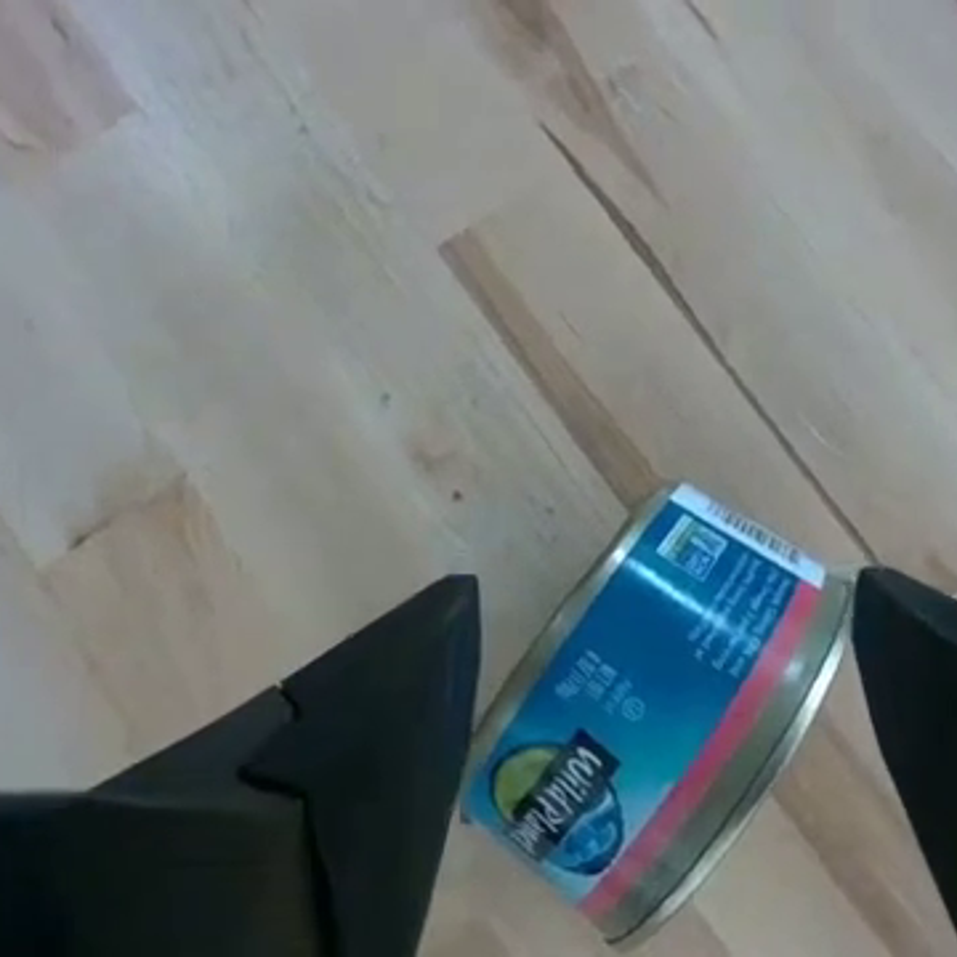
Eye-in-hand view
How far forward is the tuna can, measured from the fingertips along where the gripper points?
~0.9 in

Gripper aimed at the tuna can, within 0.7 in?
No

